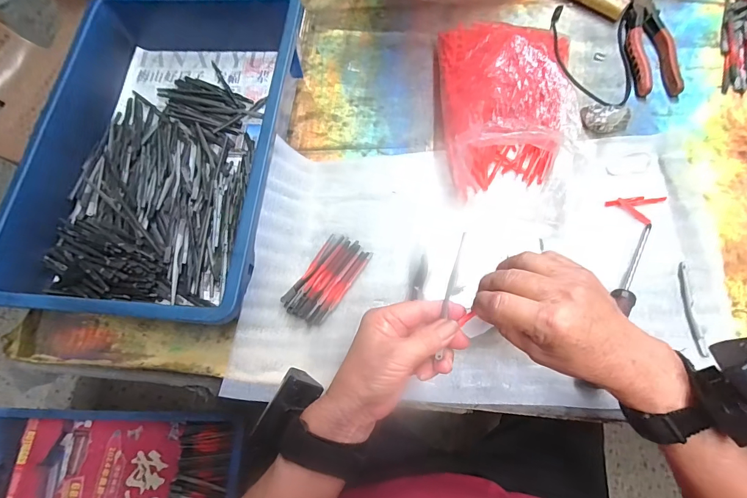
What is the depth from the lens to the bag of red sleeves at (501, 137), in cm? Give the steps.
Opposite edges: (498, 22), (527, 217)
True span parallel to the image plane ≈ 23.9 cm
Span in pixels = √((527 − 498)² + (217 − 22)²) = 197 px
Focal length ≈ 360 px
Distance = focal length × true span ÷ span in pixels = 360 × 23.9 ÷ 197 = 43.7 cm
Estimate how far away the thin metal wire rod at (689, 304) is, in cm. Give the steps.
Opposite edges: (679, 262), (704, 359)
True span parallel to the image plane ≈ 10.7 cm
Span in pixels = √((704 − 679)² + (359 − 262)²) = 100 px
Distance = focal length × true span ÷ span in pixels = 360 × 10.7 ÷ 100 = 38.5 cm
